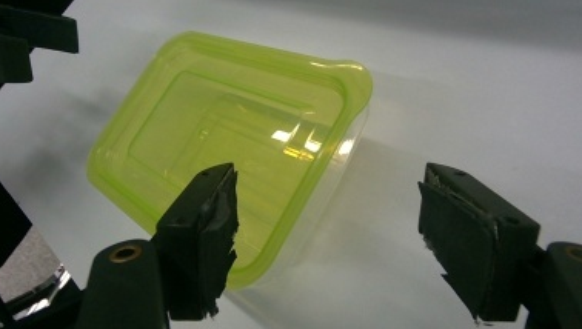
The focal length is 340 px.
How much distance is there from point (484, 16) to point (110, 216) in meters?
0.284

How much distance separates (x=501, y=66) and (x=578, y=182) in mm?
69

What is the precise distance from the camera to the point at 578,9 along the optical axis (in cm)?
16.5

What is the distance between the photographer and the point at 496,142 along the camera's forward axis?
0.521 feet

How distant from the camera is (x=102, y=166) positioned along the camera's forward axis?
202mm

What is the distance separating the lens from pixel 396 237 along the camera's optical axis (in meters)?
0.161

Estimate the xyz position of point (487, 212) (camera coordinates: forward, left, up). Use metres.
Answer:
(0.070, -0.042, -0.010)

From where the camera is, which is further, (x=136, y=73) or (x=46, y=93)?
(x=46, y=93)

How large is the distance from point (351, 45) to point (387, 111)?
0.058 m

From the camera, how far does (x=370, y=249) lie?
0.539 ft

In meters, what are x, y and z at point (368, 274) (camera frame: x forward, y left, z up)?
(0.160, -0.038, -0.053)

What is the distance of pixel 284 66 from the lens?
17.3 cm

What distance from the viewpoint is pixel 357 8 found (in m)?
0.230

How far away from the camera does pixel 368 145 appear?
0.614 feet

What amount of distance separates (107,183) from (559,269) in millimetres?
207

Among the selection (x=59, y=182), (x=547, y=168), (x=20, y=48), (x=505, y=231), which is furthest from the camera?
(x=59, y=182)

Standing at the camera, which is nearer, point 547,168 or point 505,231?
point 505,231

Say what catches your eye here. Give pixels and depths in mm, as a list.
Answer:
- container (222, 116): 240 mm
